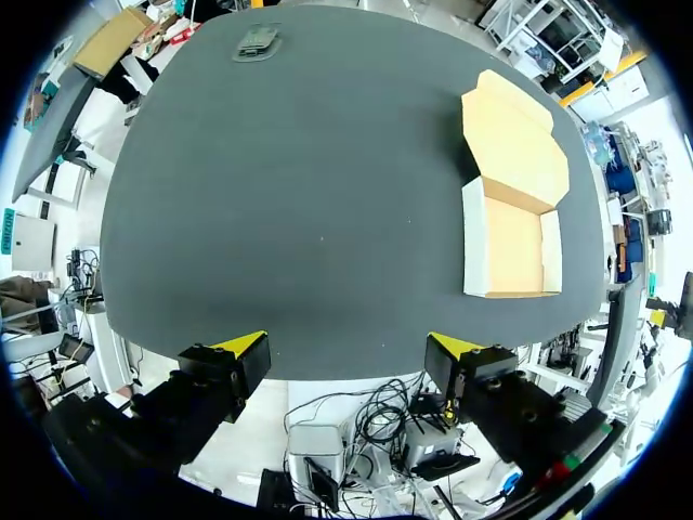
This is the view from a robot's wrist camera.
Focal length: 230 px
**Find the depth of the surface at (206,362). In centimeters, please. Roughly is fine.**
Roughly 6 cm.

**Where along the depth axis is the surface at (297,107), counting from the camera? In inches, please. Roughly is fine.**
Roughly 10 in.

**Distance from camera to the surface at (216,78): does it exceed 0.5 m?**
no

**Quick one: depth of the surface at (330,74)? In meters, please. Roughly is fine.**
Close to 0.26 m.

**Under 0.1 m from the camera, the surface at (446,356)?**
yes

